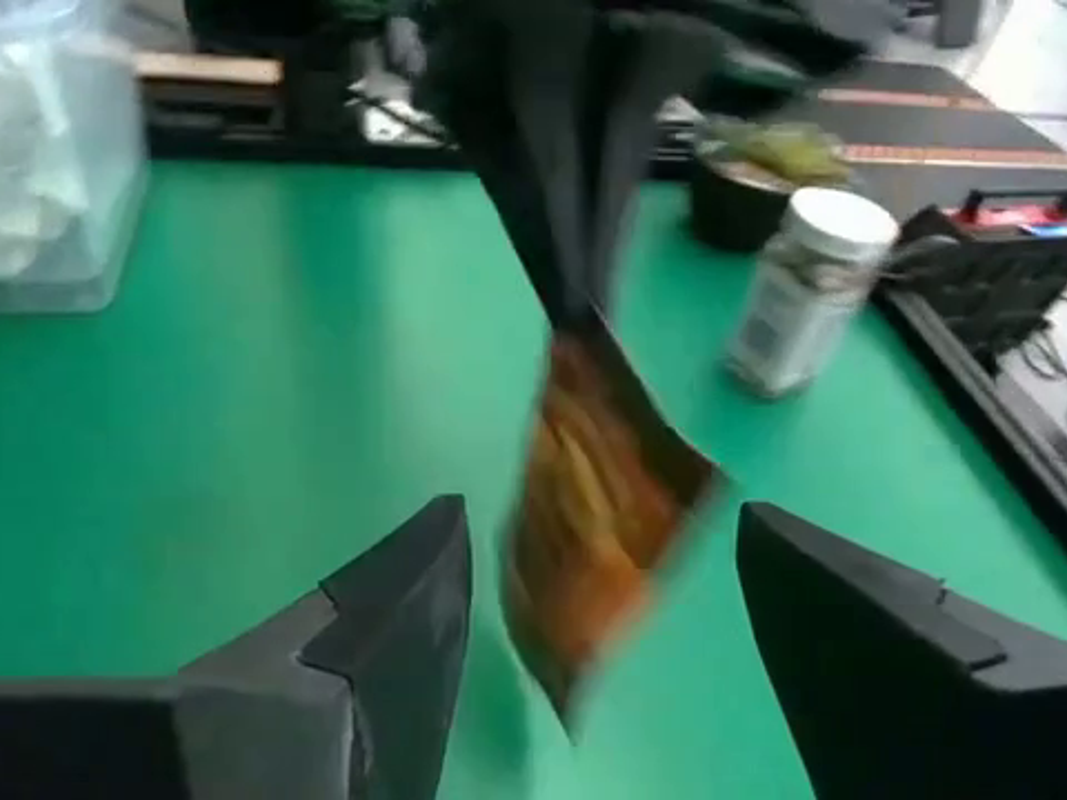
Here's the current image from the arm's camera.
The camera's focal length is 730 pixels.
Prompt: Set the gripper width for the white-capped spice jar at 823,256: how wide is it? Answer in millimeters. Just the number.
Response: 53

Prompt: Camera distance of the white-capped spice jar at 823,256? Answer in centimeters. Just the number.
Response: 35.0

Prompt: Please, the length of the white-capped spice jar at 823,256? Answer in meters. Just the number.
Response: 0.114

